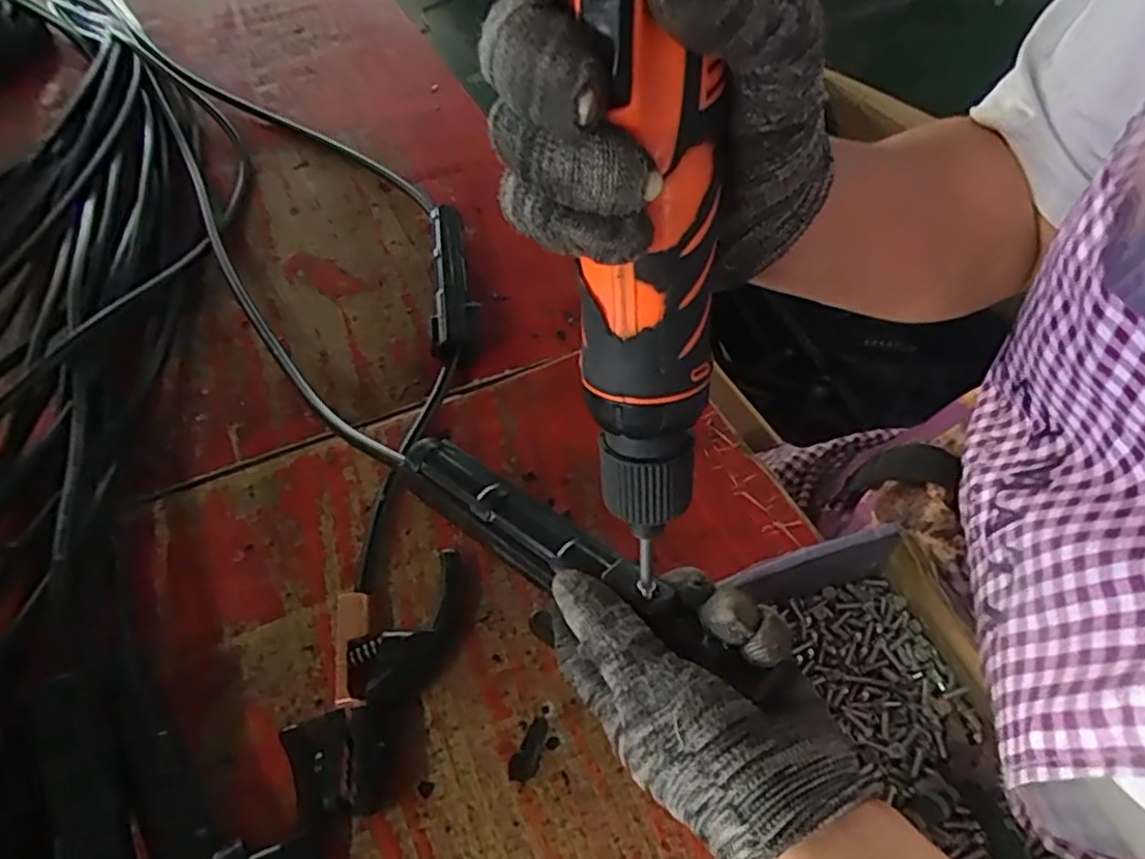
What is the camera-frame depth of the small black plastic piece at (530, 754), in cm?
32.4
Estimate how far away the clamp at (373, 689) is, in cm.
34.3
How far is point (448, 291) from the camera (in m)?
0.503
